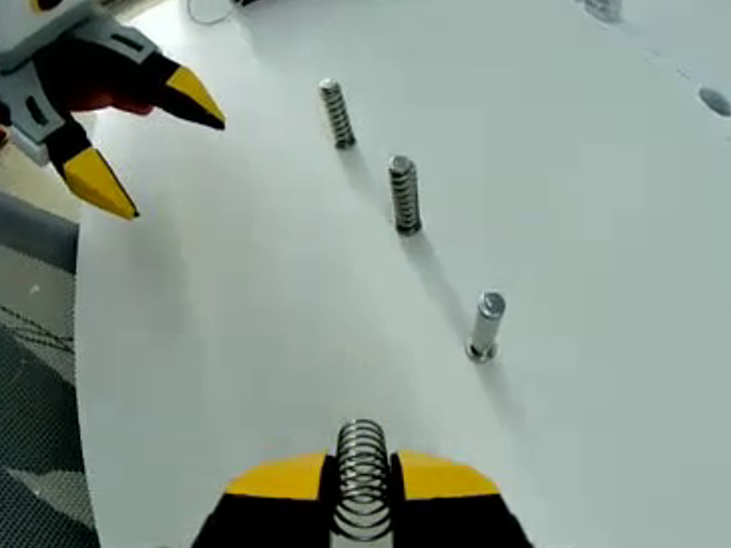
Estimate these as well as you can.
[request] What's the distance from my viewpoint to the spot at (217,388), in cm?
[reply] About 22.9cm.
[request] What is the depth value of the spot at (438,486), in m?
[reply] Looks like 0.086m.
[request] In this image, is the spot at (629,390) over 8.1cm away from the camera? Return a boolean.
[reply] True
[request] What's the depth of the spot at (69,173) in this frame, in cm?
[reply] Maybe 17.4cm.
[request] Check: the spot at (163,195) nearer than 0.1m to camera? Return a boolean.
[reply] False
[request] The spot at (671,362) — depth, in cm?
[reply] Its depth is about 18.9cm.
